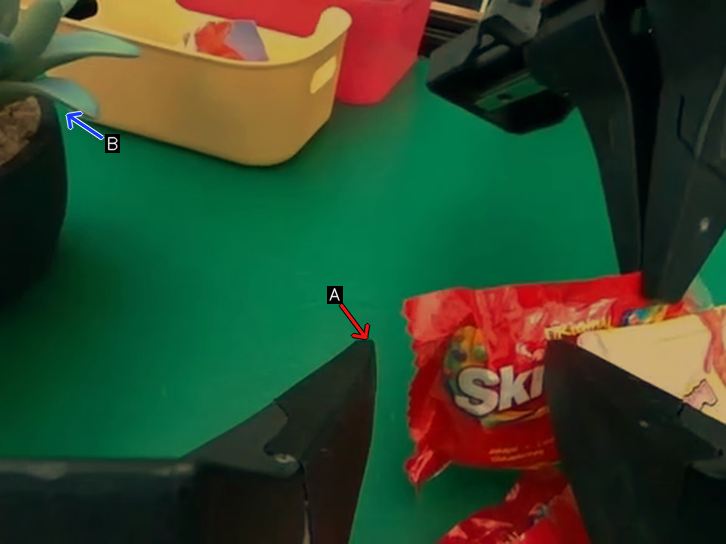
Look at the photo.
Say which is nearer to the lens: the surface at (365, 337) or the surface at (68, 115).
the surface at (365, 337)
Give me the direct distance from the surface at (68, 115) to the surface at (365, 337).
8.5 in
